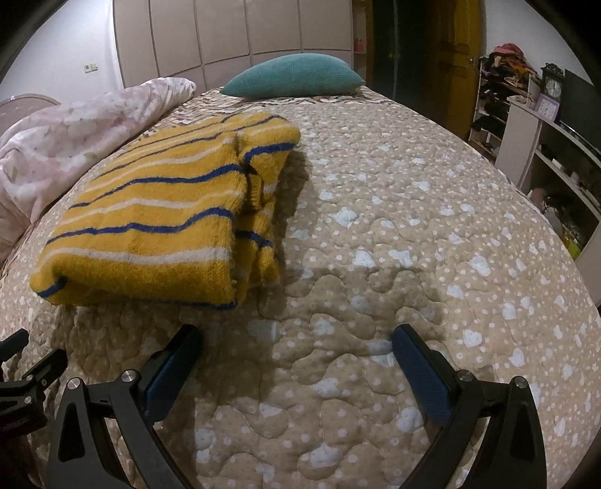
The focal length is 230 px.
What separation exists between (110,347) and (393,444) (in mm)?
159

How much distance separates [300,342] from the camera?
0.337 ft

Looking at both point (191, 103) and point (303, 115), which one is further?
point (191, 103)

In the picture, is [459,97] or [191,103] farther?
[459,97]

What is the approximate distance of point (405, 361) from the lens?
0.085 m

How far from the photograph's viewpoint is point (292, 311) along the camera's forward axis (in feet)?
0.375

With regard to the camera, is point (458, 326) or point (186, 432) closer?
point (186, 432)

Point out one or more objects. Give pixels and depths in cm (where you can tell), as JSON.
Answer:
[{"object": "padded headboard", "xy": [233, 34]}, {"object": "clock", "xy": [552, 88]}, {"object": "garment", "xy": [157, 218], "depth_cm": 10.0}, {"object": "quilt", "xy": [413, 233], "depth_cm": 14.5}]

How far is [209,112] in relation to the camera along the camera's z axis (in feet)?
1.870

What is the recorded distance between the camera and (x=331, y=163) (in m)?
0.221

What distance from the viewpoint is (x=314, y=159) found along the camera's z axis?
0.751ft

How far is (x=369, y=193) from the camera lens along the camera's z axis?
7.06 inches

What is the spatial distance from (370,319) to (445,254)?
0.074m

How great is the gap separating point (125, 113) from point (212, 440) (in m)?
0.878

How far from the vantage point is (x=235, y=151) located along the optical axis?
123 mm

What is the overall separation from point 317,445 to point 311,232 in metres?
0.123

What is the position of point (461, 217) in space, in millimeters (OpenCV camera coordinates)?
(136, -35, 153)

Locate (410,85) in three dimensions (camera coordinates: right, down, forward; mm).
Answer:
(1503, -2284, 2112)
